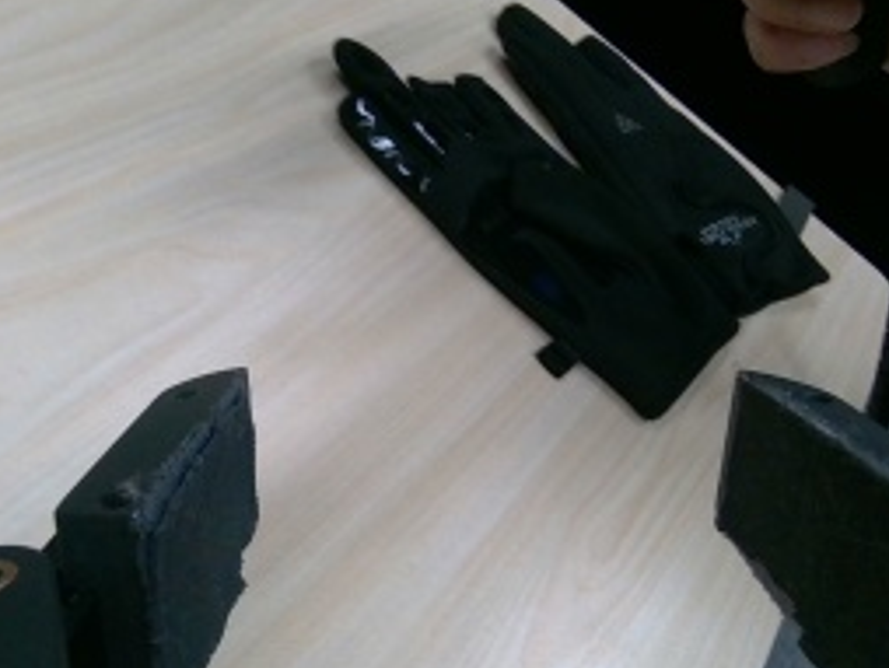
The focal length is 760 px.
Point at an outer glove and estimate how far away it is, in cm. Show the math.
Location: (544, 229)
Endpoints: (357, 43), (691, 377)
Span in pixels = sqrt((691 - 357)^2 + (377 - 43)^2) = 472 px
True span: about 20.9 cm
Distance = focal length * true span / span in pixels = 760 * 20.9 / 472 = 33.7 cm
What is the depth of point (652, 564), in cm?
27.2
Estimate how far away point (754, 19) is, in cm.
23.9
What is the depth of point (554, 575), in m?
0.26
